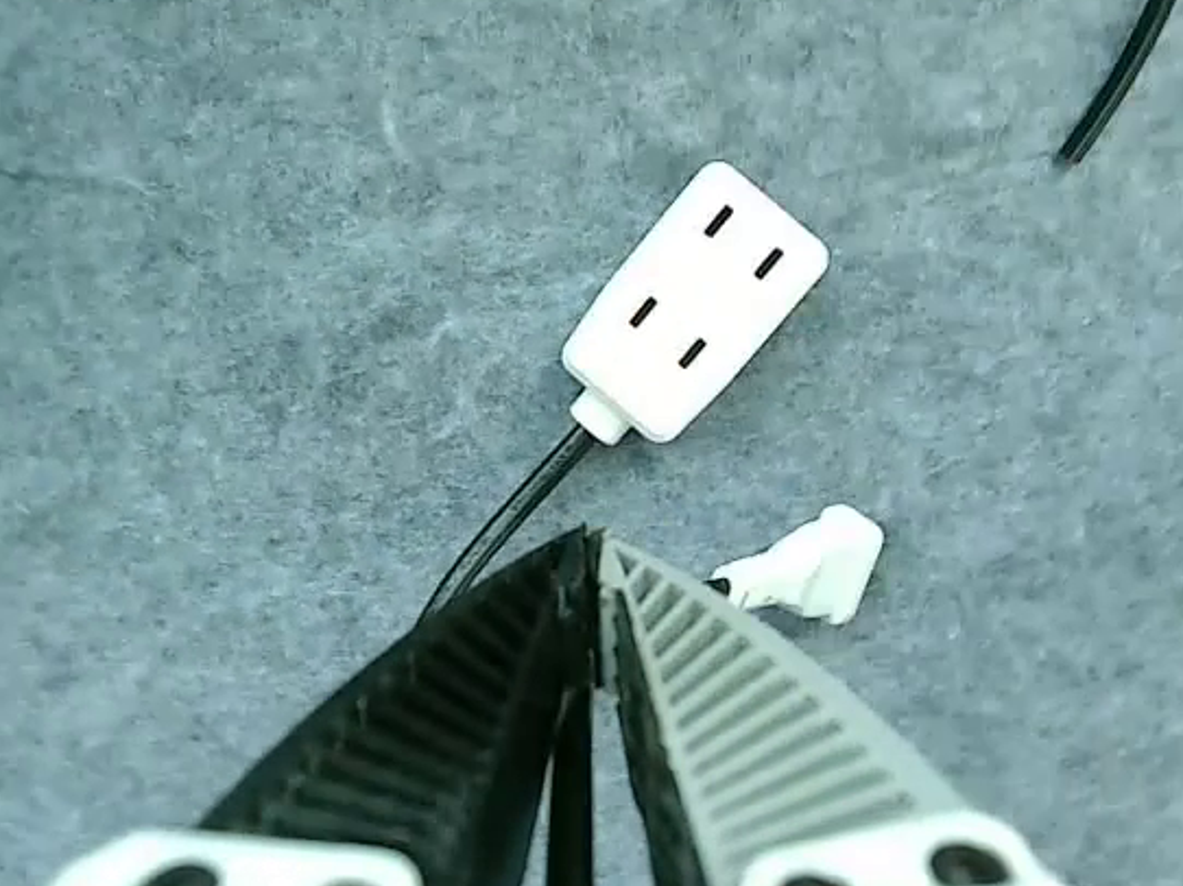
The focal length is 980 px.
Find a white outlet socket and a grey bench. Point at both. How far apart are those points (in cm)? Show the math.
White outlet socket: at (695, 302), depth ≈ 18.6 cm
Grey bench: at (210, 225), depth ≈ 19.8 cm
Gap across the image ≈ 9.8 cm
Depth gap = 19.8 − 18.6 = 1.2 cm
Distance = √(gap across the image² + depth gap²) = √(9.8² + 1.2²) = 9.9 cm
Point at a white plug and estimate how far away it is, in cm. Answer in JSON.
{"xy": [810, 568], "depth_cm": 21.2}
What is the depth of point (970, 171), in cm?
20.7
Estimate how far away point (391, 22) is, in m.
0.19
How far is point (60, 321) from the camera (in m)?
0.20
